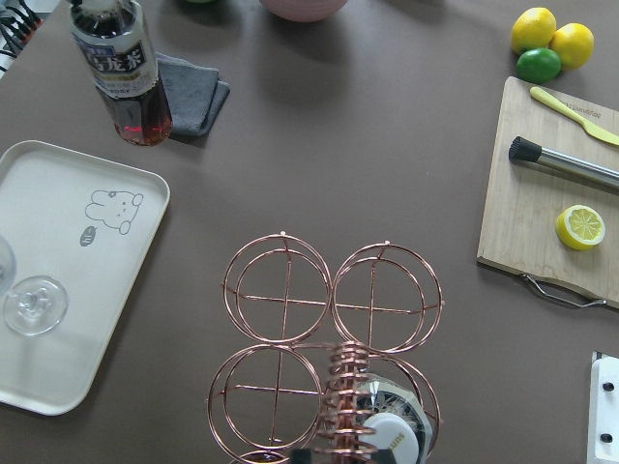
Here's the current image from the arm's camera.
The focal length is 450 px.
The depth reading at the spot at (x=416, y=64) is 73.0 cm.
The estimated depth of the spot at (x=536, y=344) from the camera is 57.0 cm.
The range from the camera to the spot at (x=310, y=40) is 72.6 cm.
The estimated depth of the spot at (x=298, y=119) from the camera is 66.3 cm.
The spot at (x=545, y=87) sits 74.5 cm from the camera.
